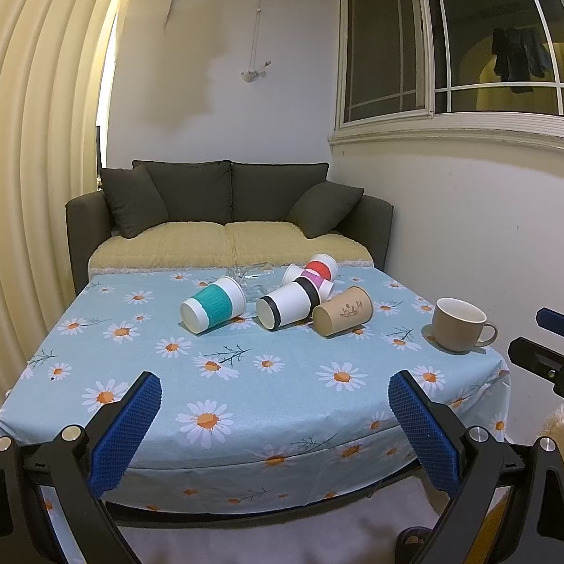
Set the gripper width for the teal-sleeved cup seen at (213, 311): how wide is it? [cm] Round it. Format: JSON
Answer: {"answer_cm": 6}
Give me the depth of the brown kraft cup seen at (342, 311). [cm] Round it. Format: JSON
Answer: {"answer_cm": 45}
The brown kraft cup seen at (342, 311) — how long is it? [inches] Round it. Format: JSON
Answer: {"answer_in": 4}
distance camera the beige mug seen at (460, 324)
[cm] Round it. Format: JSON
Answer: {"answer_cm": 39}
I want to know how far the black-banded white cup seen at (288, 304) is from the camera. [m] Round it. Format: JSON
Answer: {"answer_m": 0.46}
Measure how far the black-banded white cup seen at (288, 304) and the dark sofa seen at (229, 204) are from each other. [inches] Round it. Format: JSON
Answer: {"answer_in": 46}
